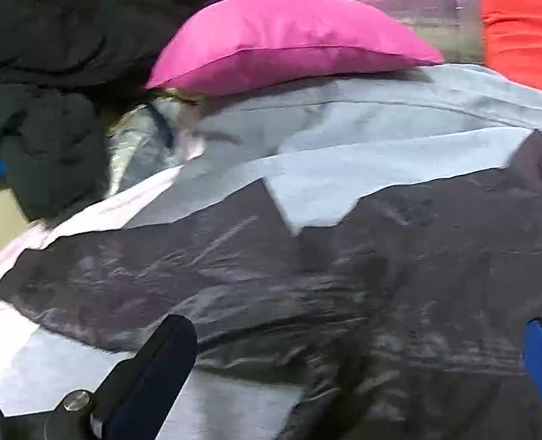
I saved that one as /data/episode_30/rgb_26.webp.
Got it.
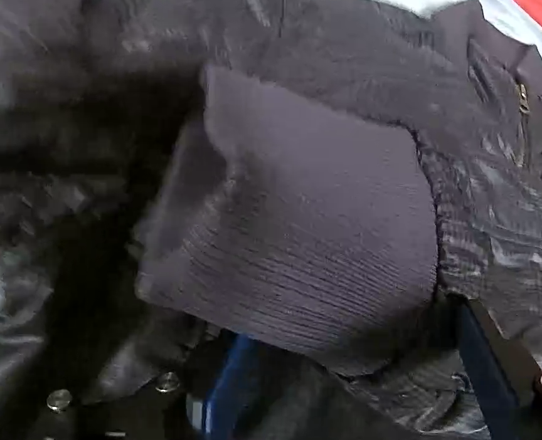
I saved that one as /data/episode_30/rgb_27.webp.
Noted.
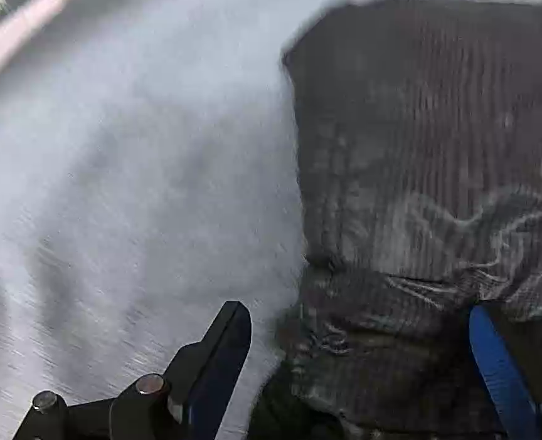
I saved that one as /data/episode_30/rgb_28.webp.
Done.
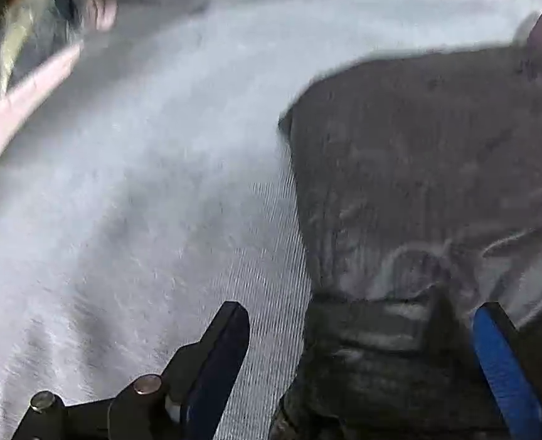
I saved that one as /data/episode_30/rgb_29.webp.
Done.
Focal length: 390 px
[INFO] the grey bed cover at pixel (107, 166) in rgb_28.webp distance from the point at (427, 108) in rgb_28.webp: 145 millimeters.
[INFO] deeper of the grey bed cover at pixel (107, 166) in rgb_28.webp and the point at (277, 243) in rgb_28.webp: The grey bed cover at pixel (107, 166) in rgb_28.webp.
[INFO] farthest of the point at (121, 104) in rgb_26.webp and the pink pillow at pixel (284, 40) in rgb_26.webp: The point at (121, 104) in rgb_26.webp.
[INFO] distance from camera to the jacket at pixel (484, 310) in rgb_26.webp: 225 millimeters.
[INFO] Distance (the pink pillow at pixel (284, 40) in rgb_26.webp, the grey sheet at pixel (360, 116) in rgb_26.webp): 149 millimeters.
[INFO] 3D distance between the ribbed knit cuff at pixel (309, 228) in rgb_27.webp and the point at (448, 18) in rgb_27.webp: 268 millimeters.
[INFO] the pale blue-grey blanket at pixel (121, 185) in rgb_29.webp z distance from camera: 223 millimeters.
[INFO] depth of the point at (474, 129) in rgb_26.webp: 454 millimeters.
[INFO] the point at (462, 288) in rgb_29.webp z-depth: 123 millimeters.
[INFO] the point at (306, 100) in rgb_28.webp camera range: 146 millimeters.
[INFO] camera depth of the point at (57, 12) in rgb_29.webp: 367 millimeters.
